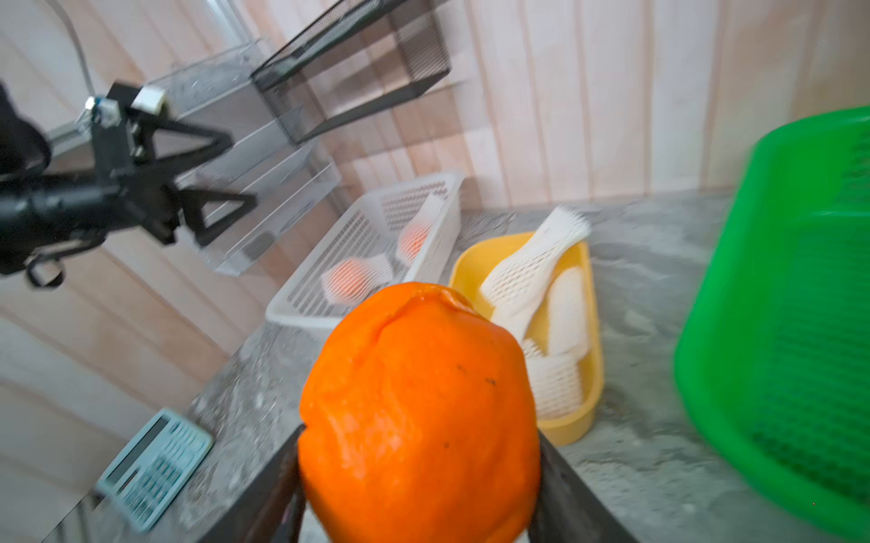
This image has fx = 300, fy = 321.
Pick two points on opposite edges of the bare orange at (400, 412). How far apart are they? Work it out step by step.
Actual size ≈ 6.1 cm
Edges: (299, 412), (535, 412)
Apparent size = 535 − 299 = 236 px
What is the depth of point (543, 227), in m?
0.385
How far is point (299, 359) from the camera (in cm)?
54.2
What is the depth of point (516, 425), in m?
0.075
